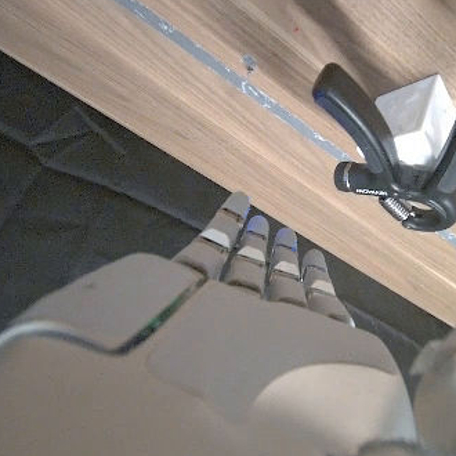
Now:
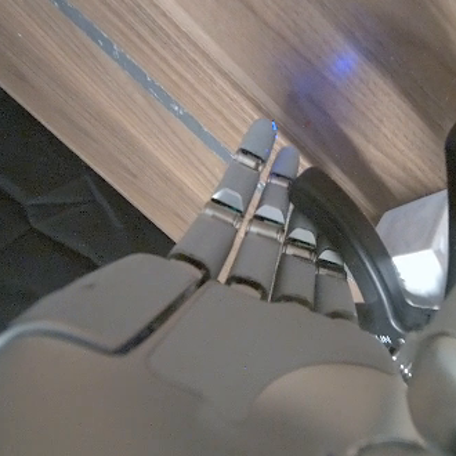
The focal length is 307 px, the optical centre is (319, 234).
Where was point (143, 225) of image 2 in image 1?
[143, 148]
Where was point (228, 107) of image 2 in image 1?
[218, 21]
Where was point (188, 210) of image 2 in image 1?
[188, 127]
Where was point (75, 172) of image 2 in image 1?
[62, 104]
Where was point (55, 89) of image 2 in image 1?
[24, 17]
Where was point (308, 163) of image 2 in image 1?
[300, 68]
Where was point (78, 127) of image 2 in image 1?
[56, 57]
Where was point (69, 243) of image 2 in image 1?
[84, 175]
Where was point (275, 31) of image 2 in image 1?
out of view
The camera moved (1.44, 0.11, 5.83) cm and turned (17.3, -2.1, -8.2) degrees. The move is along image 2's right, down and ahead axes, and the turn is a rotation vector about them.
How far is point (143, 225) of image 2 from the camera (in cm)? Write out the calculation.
Same point in image 1: (143, 148)
Lens distortion: small, but non-square pixels can throw off triangulation
Estimated depth ≈ 45.8 cm
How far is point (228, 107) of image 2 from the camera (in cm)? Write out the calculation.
Same point in image 1: (218, 21)
Lens distortion: small, but non-square pixels can throw off triangulation
Estimated depth ≈ 22.8 cm
